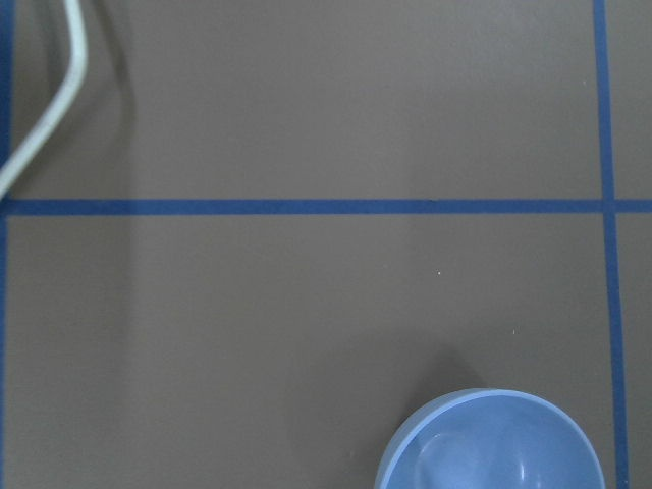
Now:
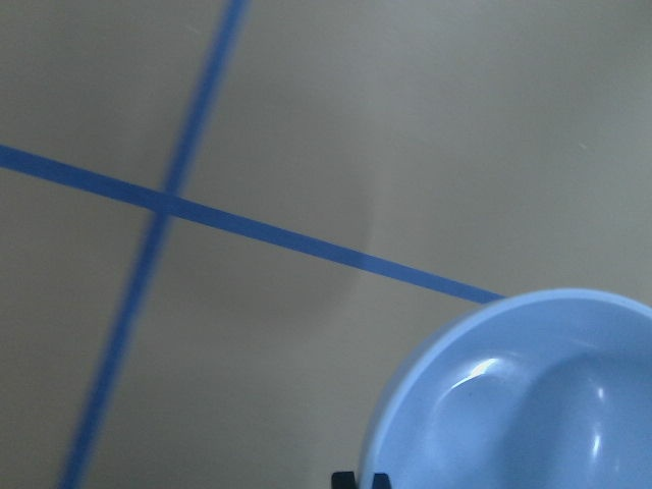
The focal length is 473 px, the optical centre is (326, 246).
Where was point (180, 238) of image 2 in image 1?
[621, 227]
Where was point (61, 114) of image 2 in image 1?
[532, 167]
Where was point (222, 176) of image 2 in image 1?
[632, 175]
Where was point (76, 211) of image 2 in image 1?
[558, 228]
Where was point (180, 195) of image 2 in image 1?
[612, 196]
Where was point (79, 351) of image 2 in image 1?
[587, 322]
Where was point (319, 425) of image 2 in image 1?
out of view
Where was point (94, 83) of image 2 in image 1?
[542, 140]
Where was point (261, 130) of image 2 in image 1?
[646, 133]
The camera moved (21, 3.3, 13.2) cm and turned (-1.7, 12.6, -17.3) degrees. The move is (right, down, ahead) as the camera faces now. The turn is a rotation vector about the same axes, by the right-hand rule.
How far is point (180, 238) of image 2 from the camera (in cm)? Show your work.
Match in image 1: (621, 227)
Lens distortion: small
Without the rotation = (621, 227) rotated by (1.7, -12.6, 17.3) degrees = (489, 281)
Shift in x = 489 - 180 = 309 px
Pixels from centre = 489 - 326 = 163 px
Depth = (focal length · move right - pixels from centre · move ahead) / shift = (473 · 21 - 163 · 13.2) / 309 = (9933 - 2151.6) / 309 = 7781.4 / 309 = 25.2 cm
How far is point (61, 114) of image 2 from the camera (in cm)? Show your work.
Match in image 1: (532, 167)
Lens distortion: small
Without the rotation = (532, 167) rotated by (1.7, -12.6, 17.3) degrees = (434, 204)
Shift in x = 434 - 61 = 373 px
Pixels from centre = 434 - 326 = 108 px
Depth = (focal length · move right - pixels from centre · move ahead) / shift = (473 · 21 - 108 · 13.2) / 373 = (9933 - 1425.6) / 373 = 8507.4 / 373 = 22.8 cm
